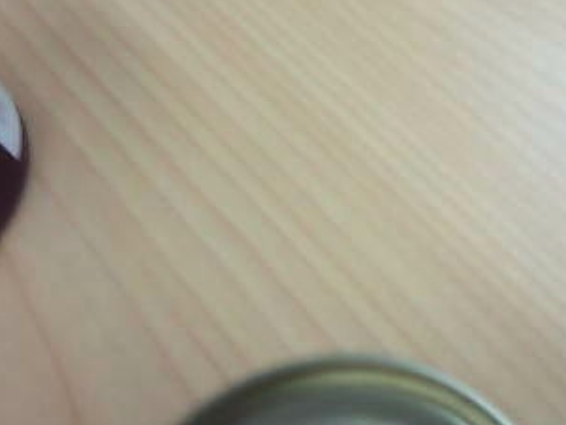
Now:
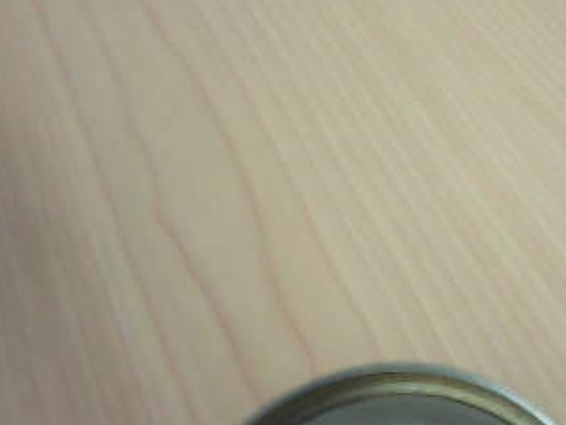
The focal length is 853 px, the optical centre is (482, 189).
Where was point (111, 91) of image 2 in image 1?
out of view
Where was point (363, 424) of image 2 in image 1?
moved
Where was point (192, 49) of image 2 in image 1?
out of view
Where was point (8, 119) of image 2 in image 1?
out of view
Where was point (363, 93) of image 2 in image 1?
out of view
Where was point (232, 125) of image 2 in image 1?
out of view
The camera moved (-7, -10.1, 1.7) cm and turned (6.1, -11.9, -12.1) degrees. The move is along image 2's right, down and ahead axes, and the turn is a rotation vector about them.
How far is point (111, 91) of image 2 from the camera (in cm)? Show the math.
Same point in image 1: out of view, so can't triangulate
Depth ≈ 28.3 cm
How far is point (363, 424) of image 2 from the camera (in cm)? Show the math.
Same point in image 1: it moved, so can't triangulate
Depth ≈ 10.2 cm
